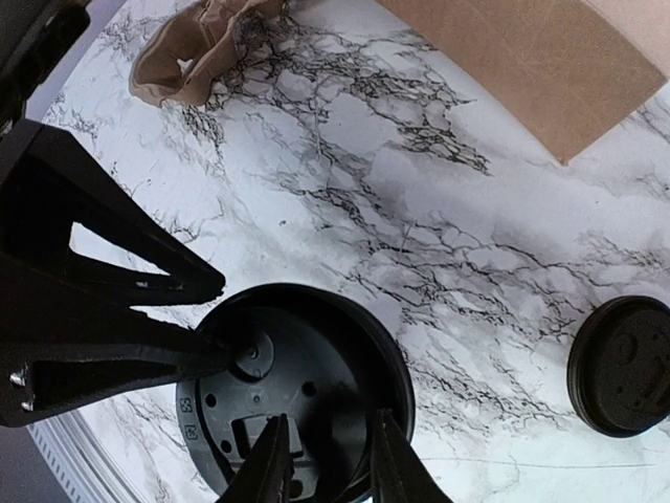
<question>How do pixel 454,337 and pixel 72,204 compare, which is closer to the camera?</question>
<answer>pixel 72,204</answer>
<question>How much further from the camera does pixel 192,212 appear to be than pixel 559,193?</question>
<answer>approximately 76 mm</answer>
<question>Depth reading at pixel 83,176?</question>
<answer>approximately 88 mm</answer>
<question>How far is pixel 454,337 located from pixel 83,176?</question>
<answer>approximately 204 mm</answer>
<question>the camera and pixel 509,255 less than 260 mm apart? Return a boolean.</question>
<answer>true</answer>
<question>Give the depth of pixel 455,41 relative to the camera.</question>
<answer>approximately 197 mm</answer>
